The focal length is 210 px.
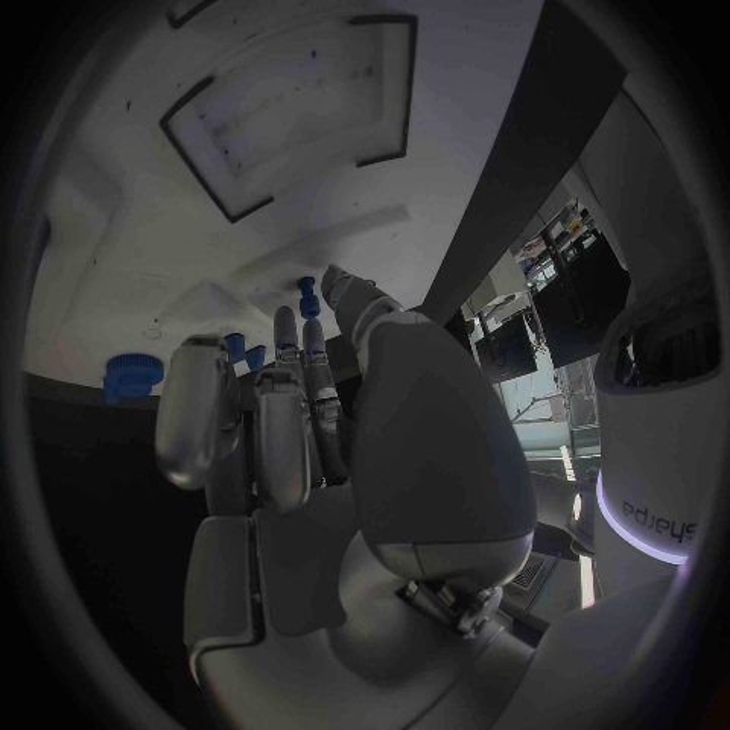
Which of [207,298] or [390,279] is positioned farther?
[390,279]

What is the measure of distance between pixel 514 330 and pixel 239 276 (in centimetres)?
177.9

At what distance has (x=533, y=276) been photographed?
2.154 m

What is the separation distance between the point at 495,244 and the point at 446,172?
0.447 ft

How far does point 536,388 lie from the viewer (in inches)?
105.47

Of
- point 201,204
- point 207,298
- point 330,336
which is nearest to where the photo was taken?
point 201,204

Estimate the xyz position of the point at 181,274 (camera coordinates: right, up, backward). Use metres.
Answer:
(-0.100, 0.040, -0.084)

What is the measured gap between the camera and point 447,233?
0.464 ft

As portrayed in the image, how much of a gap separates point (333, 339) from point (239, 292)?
0.574 ft

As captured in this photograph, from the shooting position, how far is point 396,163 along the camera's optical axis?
7.8 centimetres

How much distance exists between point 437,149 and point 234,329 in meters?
0.169

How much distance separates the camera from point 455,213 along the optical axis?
12.2 centimetres

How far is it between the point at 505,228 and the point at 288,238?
0.658ft

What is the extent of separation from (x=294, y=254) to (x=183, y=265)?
0.064 m

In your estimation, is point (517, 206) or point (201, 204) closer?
point (201, 204)

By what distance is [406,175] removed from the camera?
8.6cm

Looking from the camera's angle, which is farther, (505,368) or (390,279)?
(505,368)

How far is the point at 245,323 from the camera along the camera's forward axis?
148 mm

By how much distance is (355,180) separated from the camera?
82 millimetres

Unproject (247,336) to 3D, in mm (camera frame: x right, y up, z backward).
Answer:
(-101, 20, -166)

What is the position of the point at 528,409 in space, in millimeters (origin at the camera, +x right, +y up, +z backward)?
(3038, -658, -2919)

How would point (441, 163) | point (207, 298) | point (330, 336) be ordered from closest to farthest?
1. point (441, 163)
2. point (207, 298)
3. point (330, 336)

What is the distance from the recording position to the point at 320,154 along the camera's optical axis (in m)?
0.052
